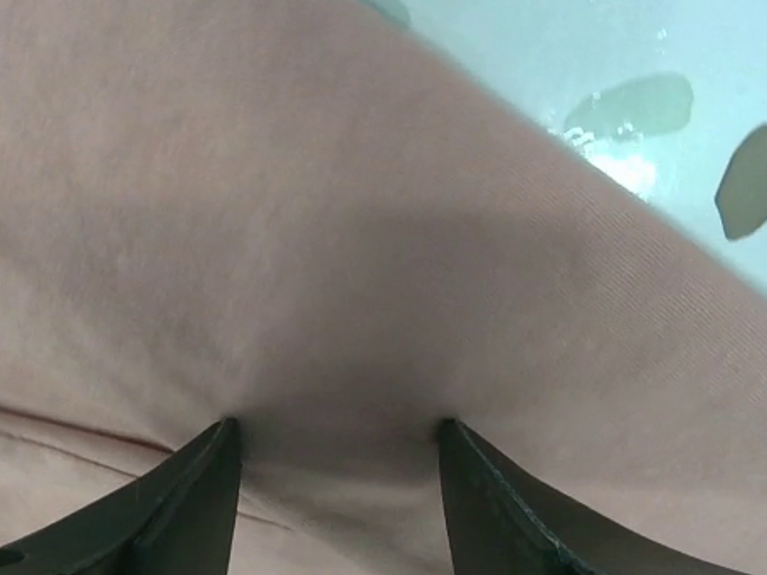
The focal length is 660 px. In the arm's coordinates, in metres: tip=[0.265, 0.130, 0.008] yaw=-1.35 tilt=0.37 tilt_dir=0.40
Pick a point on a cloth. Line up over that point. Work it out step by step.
Cloth: pixel (126, 195)
Where the gripper would land: (339, 433)
Gap right in the picture ≈ -0.039 m
Gap up in the picture ≈ 0.054 m
Picture right, in the arm's axes = (cos(yaw), sin(yaw)) = (cos(-1.35), sin(-1.35)) = (0.219, -0.976)
Picture up, in the arm's axes = (-sin(yaw), cos(yaw)) = (0.976, 0.219)
Move = gap right × picture right + gap up × picture up = -0.039 × (0.219, -0.976) + 0.054 × (0.976, 0.219) = (0.044, 0.050) m
Target = tip + move = (0.265, 0.130) + (0.044, 0.050) = (0.309, 0.180) m
Distance to move = √(0.044² + 0.050²) = 0.067 m
Already lined up (within 0.02 m)? 0.067 ≥ 0.02, so no
